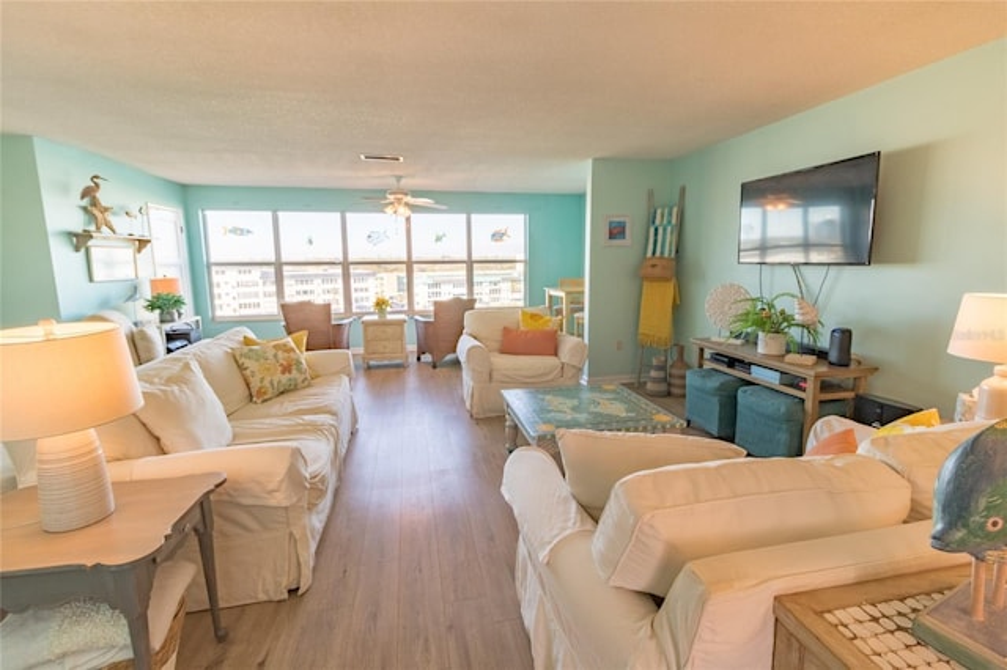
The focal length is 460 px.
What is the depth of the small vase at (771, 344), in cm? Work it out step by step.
Opposite edges: (756, 344), (787, 344)
Real size ≈ 20.0 cm
Size in the image = 787 − 756 = 31 px
Distance = focal length × real size / size in the image = 460 × 20.0 / 31 = 296.8 cm
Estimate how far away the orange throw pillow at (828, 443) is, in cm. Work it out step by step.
Opposite edges: (805, 452), (857, 446)
Real size ≈ 16.5 cm
Size in the image = √((857 − 805)² + (452 − 446)²) = 52 px
Distance = focal length × real size / size in the image = 460 × 16.5 / 52 = 146.0 cm
